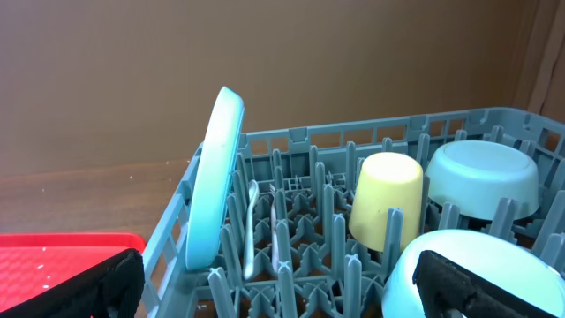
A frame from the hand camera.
Distance from the claw tips to the dishwasher rack at (x=328, y=134) is estimated at 0.386 m.
